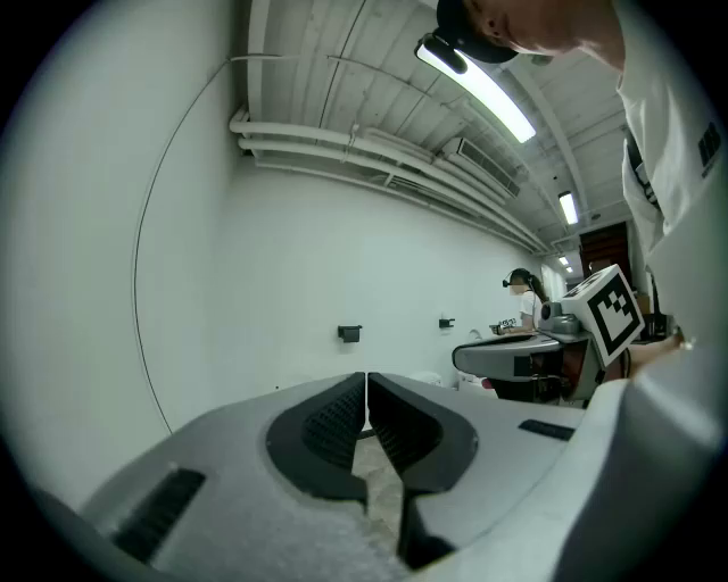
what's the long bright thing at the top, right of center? It's a ceiling light fixture that's switched on.
What's the as-the-crow-flies distance from the white back wall at pixel x=341, y=250 to pixel x=408, y=222? Straight line: 0.89 m.
Which is farther out, pixel x=405, y=343 or the small black holder at pixel x=348, y=333? Probably pixel x=405, y=343.
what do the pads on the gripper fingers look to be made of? They look like black textured rubber or a similar soft plastic.
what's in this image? A fisheye gripper view of a white-walled room with exposed ceiling pipes, a person in a white shirt and dark cap close by on the right, and another person working further back next to a second gripper device with a marker cube.
